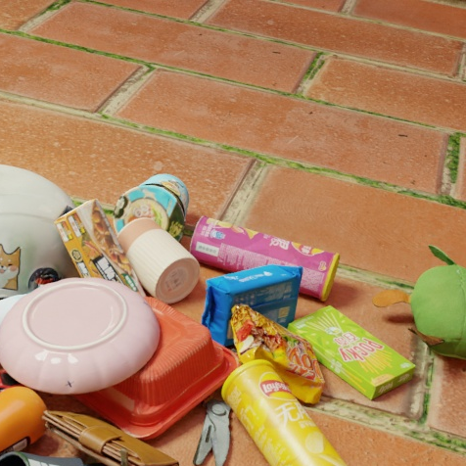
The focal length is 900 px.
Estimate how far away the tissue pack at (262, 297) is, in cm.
119.7
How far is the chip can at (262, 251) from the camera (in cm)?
131.6
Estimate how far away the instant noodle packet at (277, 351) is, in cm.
112.6
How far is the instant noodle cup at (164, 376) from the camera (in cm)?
108.4
